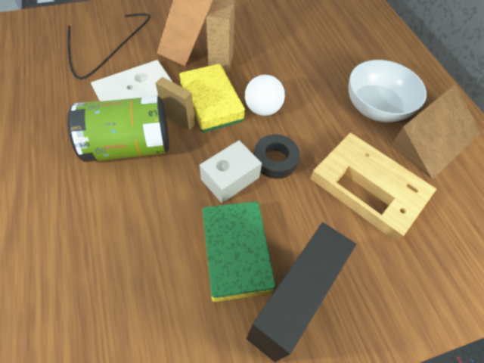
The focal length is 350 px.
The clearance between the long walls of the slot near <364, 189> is 3.3 cm.
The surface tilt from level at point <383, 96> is 0 deg.
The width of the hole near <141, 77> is 2.1 cm.
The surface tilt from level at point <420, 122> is 31 deg.
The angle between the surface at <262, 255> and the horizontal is 0 deg.
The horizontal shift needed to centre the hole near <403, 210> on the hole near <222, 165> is 22.7 cm.
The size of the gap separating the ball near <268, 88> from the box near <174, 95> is 7.7 cm.
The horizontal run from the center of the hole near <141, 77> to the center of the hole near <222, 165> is 21.8 cm.
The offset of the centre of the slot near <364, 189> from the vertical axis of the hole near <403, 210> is 5.1 cm.
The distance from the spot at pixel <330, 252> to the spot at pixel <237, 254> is 11.0 cm.
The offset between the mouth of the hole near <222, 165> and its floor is 0.6 cm.
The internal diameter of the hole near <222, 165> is 1.7 cm.
